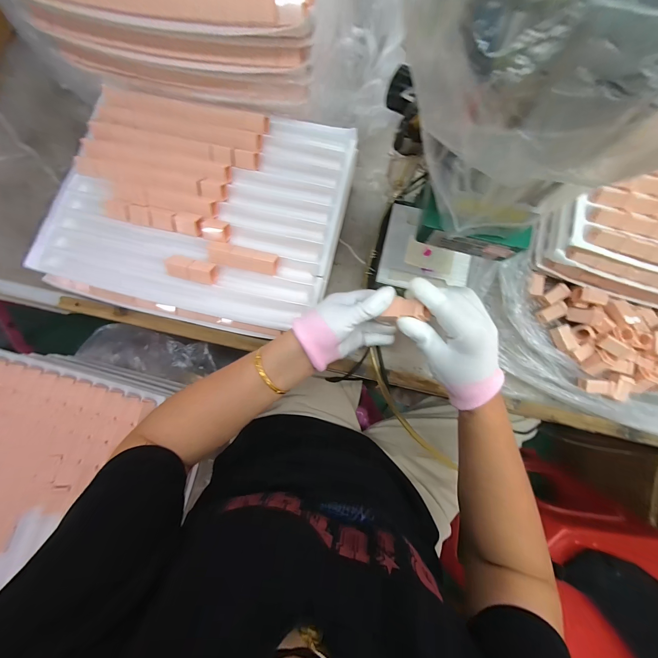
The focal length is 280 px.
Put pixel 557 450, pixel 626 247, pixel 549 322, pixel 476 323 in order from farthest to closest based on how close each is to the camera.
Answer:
pixel 557 450 → pixel 549 322 → pixel 626 247 → pixel 476 323

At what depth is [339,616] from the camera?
8.04 inches

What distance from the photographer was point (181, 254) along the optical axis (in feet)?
1.25

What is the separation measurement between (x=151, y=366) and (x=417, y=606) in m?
0.62

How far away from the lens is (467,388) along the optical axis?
269 mm

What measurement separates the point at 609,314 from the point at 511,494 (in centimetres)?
30.8

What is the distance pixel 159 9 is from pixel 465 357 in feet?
2.08

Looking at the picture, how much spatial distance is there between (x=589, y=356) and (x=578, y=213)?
0.20 m

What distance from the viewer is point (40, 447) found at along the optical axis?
44.6 cm

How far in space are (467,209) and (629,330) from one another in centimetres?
36.1

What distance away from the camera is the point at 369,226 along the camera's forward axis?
17.24 inches

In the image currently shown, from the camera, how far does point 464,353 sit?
0.26m

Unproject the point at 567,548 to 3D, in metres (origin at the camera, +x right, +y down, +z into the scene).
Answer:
(0.458, 0.421, 0.536)

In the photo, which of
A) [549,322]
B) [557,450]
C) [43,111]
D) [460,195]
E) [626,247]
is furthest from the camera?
[557,450]

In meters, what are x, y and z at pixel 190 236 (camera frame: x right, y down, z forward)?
(-0.190, -0.127, 0.384)

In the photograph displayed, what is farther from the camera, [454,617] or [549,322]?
[549,322]

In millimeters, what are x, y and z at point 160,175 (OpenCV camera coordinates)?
(-238, -217, 393)

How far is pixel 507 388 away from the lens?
0.42 metres

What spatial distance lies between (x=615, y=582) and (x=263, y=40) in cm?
100.7

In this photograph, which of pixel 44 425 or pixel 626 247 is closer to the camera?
pixel 626 247

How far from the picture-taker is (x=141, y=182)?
1.283ft

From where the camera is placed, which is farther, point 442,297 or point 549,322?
point 549,322

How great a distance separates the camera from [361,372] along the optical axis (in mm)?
393
